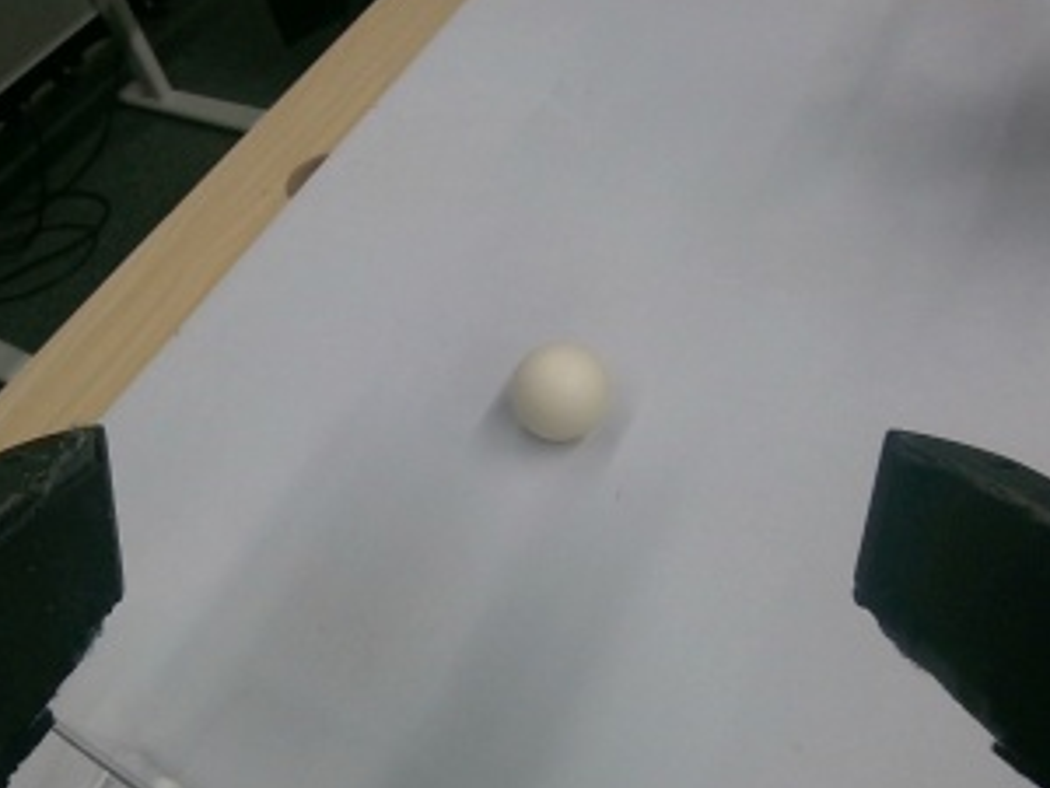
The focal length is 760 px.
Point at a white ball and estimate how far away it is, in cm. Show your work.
Position in the image: (561, 386)
Edge pixels: (509, 392), (607, 392)
Size in the image = 607 − 509 = 98 px
Physical size ≈ 3.9 cm
Depth = focal length × physical size / size in the image = 760 × 3.9 / 98 = 30.2 cm
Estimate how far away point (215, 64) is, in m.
1.909
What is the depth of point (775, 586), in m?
0.277
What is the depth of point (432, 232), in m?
0.414
